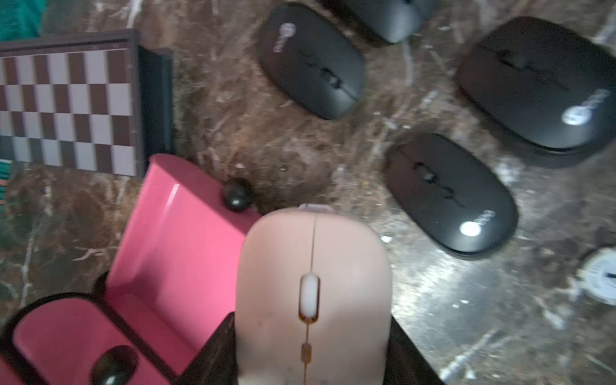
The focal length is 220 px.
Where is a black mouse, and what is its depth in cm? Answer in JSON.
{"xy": [313, 63], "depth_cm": 16.2}
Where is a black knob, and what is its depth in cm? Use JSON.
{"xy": [238, 194], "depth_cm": 19.3}
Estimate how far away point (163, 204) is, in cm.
23.7
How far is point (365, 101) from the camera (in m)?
0.182
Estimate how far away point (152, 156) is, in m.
0.213
